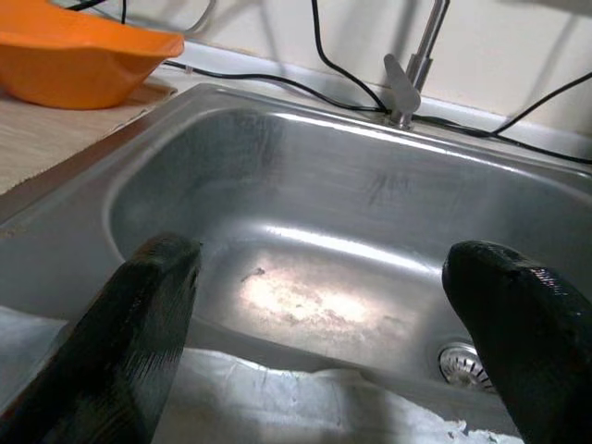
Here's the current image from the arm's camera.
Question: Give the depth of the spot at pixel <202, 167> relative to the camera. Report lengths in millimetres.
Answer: About 384 millimetres from the camera.

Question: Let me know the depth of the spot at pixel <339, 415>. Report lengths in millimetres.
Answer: The depth is 108 millimetres.

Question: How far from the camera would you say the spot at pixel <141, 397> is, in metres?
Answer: I'd say 0.065 metres.

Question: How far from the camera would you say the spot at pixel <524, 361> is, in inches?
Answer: Estimated at 2.8 inches.

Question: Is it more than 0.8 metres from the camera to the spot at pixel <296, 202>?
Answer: no

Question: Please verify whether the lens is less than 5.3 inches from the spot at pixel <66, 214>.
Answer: no

